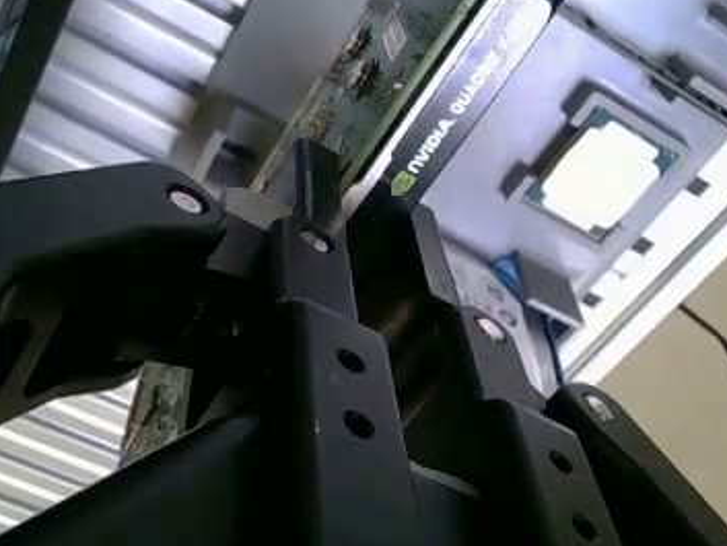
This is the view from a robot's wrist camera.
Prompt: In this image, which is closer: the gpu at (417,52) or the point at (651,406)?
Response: The gpu at (417,52)

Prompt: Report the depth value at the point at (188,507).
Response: Roughly 0.072 m

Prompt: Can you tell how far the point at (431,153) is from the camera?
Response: Roughly 0.139 m

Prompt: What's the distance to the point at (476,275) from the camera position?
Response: Roughly 0.387 m

